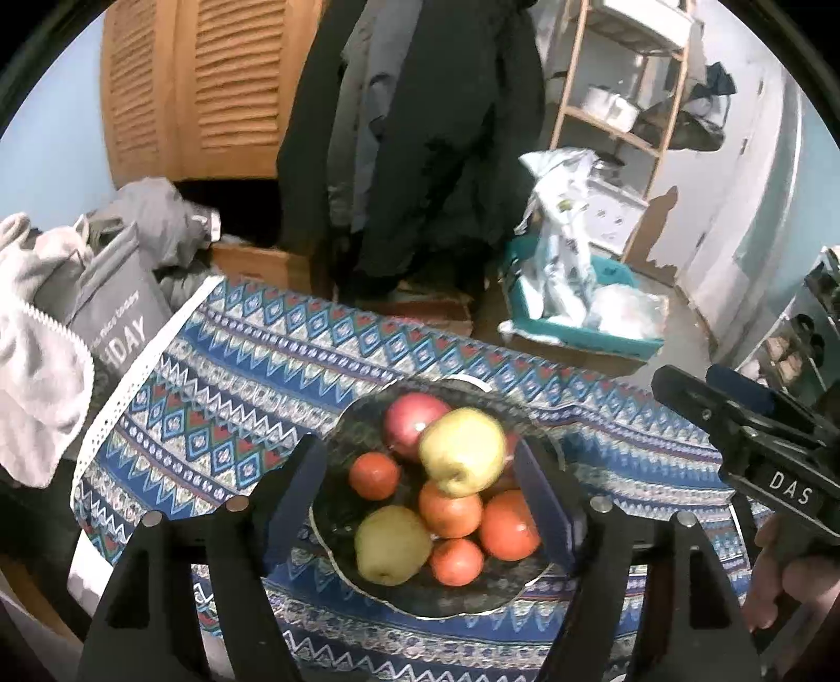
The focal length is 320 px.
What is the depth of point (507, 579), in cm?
25.0
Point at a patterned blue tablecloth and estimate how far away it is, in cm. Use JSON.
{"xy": [221, 389], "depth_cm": 33.6}
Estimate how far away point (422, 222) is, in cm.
54.8
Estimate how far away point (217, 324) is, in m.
0.38
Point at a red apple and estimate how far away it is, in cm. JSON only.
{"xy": [412, 423], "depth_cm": 28.5}
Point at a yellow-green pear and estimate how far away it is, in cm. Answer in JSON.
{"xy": [391, 546], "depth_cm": 21.7}
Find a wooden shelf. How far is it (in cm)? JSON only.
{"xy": [611, 131], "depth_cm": 51.2}
